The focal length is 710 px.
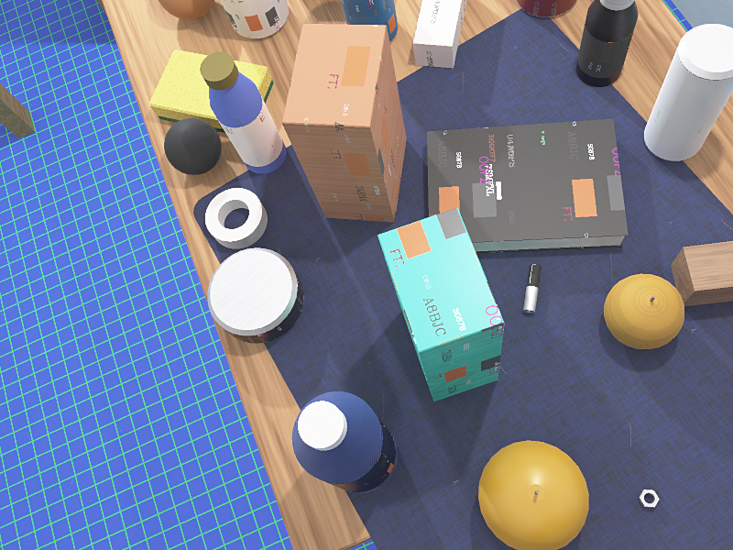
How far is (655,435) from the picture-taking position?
1.924 feet

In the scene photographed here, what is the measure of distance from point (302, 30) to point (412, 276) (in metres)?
0.232

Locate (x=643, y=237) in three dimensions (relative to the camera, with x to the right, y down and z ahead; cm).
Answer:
(25.2, -3.4, 64.7)

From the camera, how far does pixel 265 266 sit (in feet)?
2.144

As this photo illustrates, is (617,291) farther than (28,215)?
No

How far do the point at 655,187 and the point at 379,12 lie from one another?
0.317 metres

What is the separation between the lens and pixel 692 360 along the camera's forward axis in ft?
1.979

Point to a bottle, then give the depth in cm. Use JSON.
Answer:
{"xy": [243, 114], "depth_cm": 63.4}

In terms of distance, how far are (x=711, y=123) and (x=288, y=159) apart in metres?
0.396

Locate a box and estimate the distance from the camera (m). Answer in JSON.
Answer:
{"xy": [445, 302], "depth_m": 0.471}

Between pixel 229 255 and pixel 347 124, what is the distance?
0.746ft

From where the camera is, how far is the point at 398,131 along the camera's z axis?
0.662 meters

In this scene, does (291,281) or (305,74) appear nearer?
(305,74)

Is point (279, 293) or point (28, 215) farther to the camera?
point (28, 215)

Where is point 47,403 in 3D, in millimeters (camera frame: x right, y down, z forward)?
(-763, 308, 1701)

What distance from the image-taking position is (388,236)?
494 mm

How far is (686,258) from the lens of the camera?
0.592 m

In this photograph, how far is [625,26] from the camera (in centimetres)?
63.0

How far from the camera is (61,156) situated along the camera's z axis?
6.405ft

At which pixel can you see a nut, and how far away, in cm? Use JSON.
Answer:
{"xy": [644, 502], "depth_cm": 56.4}
